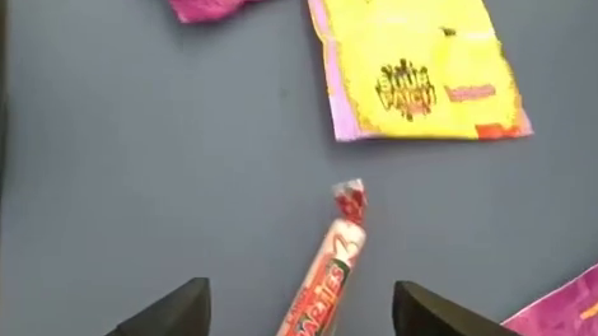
Find the offset of the yellow packet at column 414, row 62 from the fingertip point, expressed in the gripper frame. Answer in a sentence.
Move the gripper 1.8 in to the right, 2.3 in up and 2.9 in forward.
Find the offset of the thin pink-white stick at column 312, row 318 from the fingertip point, expressed in the gripper frame. Answer in a sentence.
Move the gripper 0.1 in to the right, 0.5 in down and 0.3 in forward.
